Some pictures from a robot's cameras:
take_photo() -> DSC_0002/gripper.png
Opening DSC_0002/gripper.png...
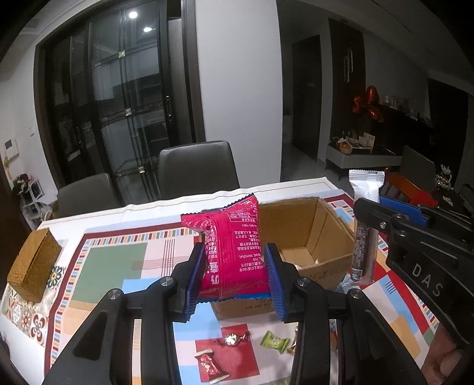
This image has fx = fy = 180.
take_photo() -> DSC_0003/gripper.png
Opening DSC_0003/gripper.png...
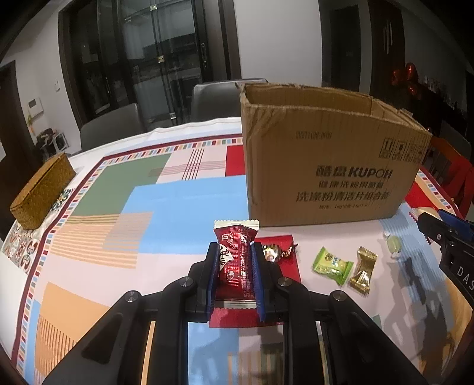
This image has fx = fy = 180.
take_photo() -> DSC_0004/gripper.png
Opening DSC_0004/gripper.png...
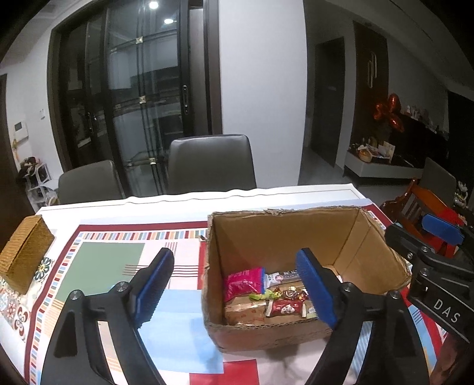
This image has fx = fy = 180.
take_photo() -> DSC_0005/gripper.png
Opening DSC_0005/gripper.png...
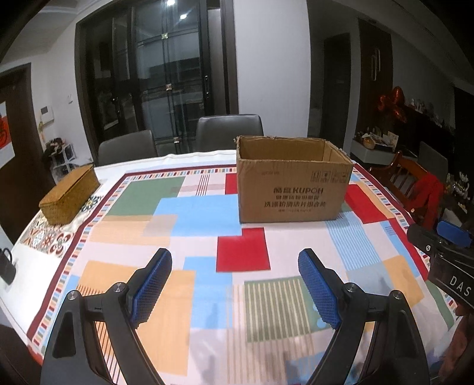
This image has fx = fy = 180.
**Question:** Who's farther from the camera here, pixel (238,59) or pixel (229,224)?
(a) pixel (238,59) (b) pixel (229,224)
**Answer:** (a) pixel (238,59)

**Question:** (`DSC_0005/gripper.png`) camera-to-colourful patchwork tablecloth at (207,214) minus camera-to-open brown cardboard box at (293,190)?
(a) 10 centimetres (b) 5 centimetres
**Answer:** (a) 10 centimetres

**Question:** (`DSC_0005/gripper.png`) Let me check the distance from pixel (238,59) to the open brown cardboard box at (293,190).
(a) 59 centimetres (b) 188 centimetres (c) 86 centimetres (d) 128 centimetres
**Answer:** (d) 128 centimetres

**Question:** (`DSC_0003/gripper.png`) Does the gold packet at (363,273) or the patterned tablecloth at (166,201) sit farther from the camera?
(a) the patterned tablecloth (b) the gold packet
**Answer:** (a) the patterned tablecloth

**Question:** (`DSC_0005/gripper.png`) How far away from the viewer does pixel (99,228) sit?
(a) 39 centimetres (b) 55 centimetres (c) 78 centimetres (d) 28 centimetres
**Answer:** (a) 39 centimetres

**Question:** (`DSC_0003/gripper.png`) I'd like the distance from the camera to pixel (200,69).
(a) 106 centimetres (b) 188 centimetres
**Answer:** (a) 106 centimetres

